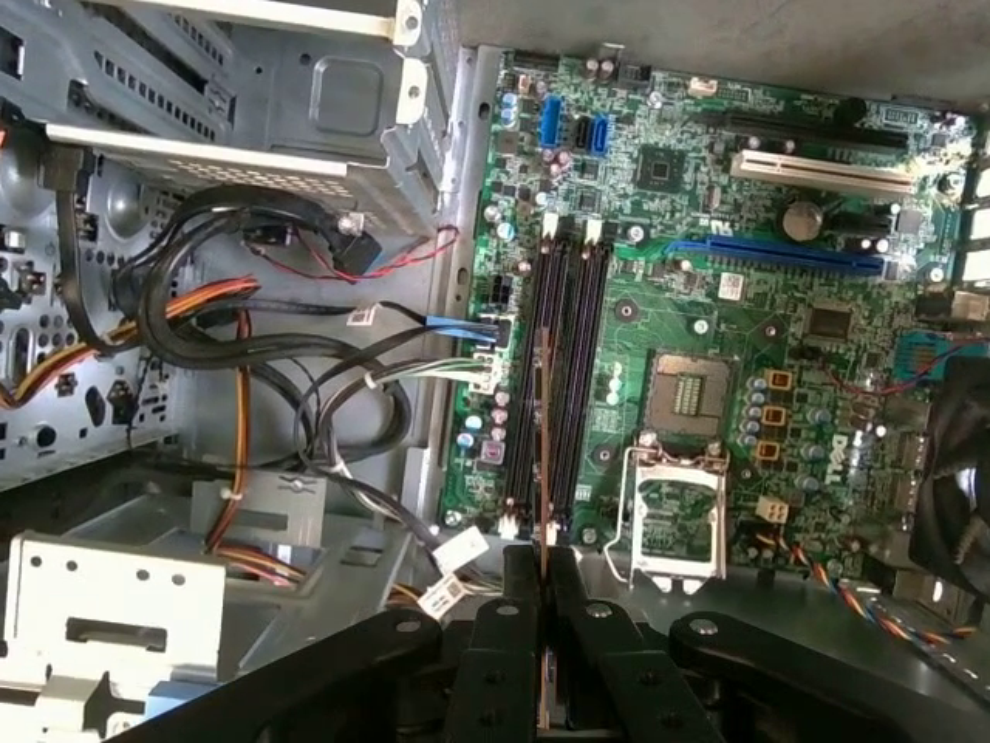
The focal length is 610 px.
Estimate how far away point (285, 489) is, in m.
0.27
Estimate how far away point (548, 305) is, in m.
0.30
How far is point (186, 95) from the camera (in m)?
0.27
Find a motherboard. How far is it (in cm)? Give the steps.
Pixel: (723, 248)
Edges: (676, 577), (742, 83)
Size in the image = √((742 - 676)² + (577 - 83)²) = 498 px
Actual size ≈ 24.6 cm
Distance = focal length · actual size / size in the image = 610 · 24.6 / 498 = 30.1 cm
